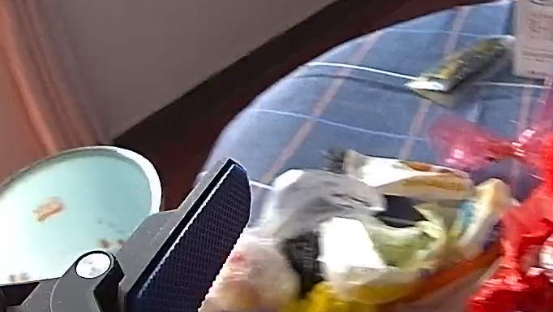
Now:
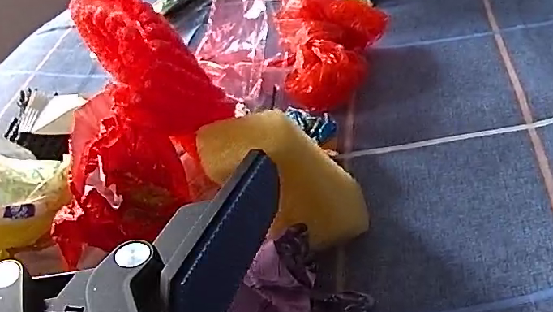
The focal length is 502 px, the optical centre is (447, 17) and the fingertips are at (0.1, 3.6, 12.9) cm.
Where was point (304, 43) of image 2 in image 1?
out of view
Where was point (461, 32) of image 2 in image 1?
out of view
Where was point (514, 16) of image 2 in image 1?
out of view
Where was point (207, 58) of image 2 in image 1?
[530, 148]
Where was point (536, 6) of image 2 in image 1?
out of view
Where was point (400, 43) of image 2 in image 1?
out of view
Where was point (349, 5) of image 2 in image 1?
out of view
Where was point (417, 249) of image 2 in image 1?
out of view
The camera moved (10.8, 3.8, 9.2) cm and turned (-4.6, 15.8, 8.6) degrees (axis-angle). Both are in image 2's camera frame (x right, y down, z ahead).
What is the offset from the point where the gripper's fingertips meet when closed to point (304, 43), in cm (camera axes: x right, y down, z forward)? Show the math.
In image 1: out of view, so can't triangulate
Depth by eye: about 26.0 cm
Right of the camera: about -7.6 cm
Down from the camera: about 1.4 cm
Offset = (right, down, depth) - fingertips = (-7.6, 1.4, 26.0) - (0.1, 3.6, 12.9) = (-7.7, -2.2, 13.1) cm
Is that point where the fingertips would close? no
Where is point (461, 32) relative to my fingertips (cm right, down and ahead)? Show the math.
In image 1: out of view, so can't triangulate
Depth by eye: about 32.0 cm
Right of the camera = (x - centre x) * depth / focal length = (461 - 447) * 32.0 / 502 = 0.9 cm
Down from the camera = (y - centre y) * depth / focal length = (32 - 17) * 32.0 / 502 = 1.0 cm
Offset = (right, down, depth) - fingertips = (0.9, 1.0, 32.0) - (0.1, 3.6, 12.9) = (0.8, -2.6, 19.1) cm
Is that point where the fingertips would close? no
